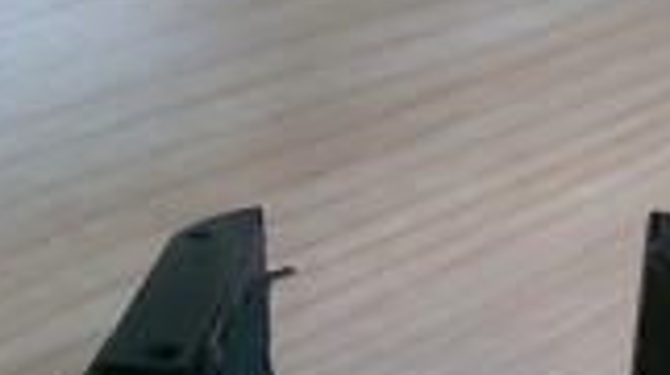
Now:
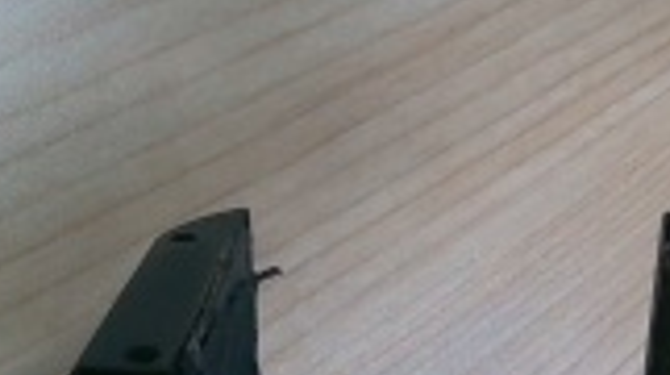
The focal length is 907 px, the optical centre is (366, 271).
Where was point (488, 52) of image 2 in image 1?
[573, 77]
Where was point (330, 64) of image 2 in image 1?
[437, 69]
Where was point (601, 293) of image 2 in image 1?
hidden
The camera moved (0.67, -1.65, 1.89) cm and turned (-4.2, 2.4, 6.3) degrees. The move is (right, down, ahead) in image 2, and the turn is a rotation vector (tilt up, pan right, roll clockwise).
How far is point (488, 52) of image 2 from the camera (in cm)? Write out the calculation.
Match in image 1: (573, 77)
Lens distortion: small
Corrected for the turn = (573, 77) rotated by (4.2, -2.4, -6.3) degrees = (511, -12)
Parallax in y = -12 - 52 = -64 px
Pixels from centre = -12 - 271 = -283 px
Depth = (focal length * move down - pixels from centre * move ahead) / parallax = (907 * (-1.65) - (-283) * 1.89) / (-64) = (-1496.55 - (-534.87)) / (-64) = -961.68 / (-64) = 15.0 cm
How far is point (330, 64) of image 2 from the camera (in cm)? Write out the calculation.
Match in image 1: (437, 69)
Lens distortion: small
Corrected for the turn = (437, 69) rotated by (4.2, -2.4, -6.3) degrees = (373, -6)
Parallax in y = -6 - 64 = -70 px
Pixels from centre = -6 - 271 = -277 px
Depth = (focal length * move down - pixels from centre * move ahead) / parallax = (907 * (-1.65) - (-277) * 1.89) / (-70) = (-1496.55 - (-523.53)) / (-70) = -973.02 / (-70) = 13.9 cm
